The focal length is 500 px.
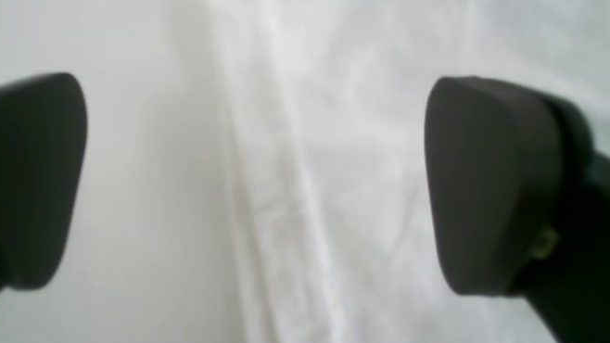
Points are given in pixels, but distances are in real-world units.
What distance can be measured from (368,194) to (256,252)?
0.114 feet

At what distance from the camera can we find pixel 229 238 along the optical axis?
0.460 ft

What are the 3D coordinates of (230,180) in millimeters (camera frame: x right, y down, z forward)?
(-21, 2, 141)

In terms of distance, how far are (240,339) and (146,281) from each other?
0.031 meters

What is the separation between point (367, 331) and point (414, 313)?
0.013 metres

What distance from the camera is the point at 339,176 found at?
140mm

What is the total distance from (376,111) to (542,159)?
0.073 m

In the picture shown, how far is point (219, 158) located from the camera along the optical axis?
0.141 metres

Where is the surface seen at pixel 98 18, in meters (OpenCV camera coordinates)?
(-0.061, -0.045, 0.141)

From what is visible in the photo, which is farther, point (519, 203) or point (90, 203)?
point (90, 203)

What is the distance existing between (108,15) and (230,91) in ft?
0.140

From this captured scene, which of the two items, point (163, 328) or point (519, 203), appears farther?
point (163, 328)

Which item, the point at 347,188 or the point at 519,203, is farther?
the point at 347,188

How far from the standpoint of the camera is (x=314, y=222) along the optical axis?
0.459 ft

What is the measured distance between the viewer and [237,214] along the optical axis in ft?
0.460

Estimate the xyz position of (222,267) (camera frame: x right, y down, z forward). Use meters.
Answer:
(-0.023, 0.027, 0.140)

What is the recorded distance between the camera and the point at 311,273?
0.140 metres

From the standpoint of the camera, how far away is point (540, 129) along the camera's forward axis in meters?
0.072

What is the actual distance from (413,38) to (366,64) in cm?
1.5

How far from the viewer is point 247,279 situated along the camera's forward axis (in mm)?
140

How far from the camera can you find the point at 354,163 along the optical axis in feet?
0.460
